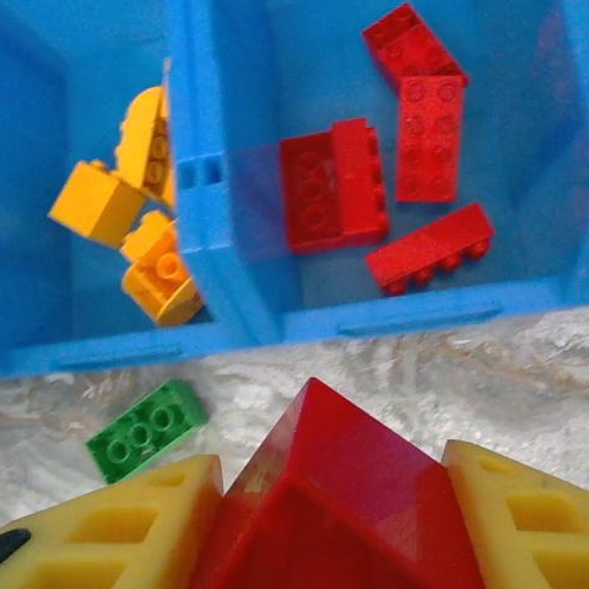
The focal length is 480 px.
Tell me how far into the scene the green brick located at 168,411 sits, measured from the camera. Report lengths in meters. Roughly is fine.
0.27 meters
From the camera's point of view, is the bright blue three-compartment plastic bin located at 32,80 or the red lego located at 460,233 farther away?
the bright blue three-compartment plastic bin
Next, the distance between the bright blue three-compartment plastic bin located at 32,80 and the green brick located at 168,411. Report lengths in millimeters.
229 millimeters
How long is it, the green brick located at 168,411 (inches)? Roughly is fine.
3 inches
